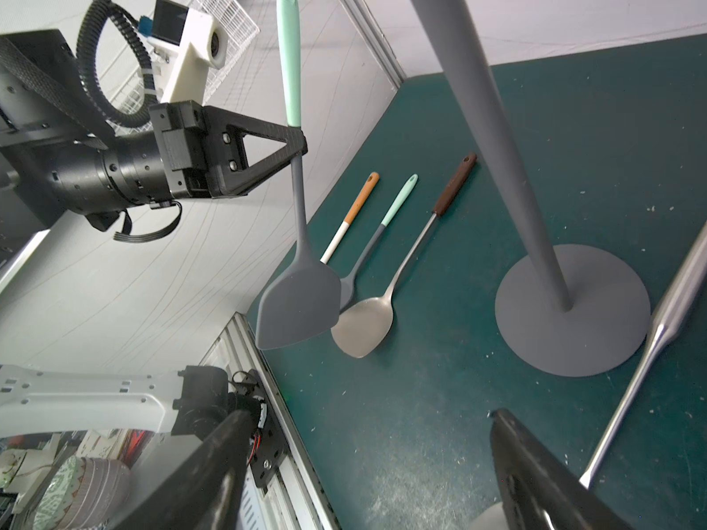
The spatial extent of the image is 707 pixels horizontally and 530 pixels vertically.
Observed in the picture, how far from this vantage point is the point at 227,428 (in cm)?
8.6

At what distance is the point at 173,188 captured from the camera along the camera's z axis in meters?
0.231

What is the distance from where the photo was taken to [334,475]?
1.313 ft

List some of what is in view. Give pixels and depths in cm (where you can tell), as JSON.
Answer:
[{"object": "dark grey kitchen utensil rack", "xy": [574, 331], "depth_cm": 29.8}, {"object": "mint-and-grey spatula", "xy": [298, 308]}, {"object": "all-steel turner", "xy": [682, 289], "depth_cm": 25.0}, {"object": "green table mat", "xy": [390, 435], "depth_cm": 37.6}]

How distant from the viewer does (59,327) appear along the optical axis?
1.999 ft

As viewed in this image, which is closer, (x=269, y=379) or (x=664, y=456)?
(x=664, y=456)

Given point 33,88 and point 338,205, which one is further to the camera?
point 338,205

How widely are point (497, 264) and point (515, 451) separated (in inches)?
13.72

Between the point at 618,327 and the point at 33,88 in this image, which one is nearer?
the point at 33,88

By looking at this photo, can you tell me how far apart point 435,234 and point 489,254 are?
0.100m

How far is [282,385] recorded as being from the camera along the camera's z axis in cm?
54.6

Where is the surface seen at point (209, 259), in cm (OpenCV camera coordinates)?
(-33.2, -1.3, 70.7)

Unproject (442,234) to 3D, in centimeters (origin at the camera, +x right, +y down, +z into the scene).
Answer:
(14.4, -4.7, 47.3)

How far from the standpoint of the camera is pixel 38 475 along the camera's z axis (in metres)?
1.031

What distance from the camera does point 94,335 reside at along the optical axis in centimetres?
64.4

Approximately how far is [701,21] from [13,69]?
71.2 cm

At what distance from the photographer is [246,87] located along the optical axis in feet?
2.066

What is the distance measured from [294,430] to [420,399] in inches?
9.01
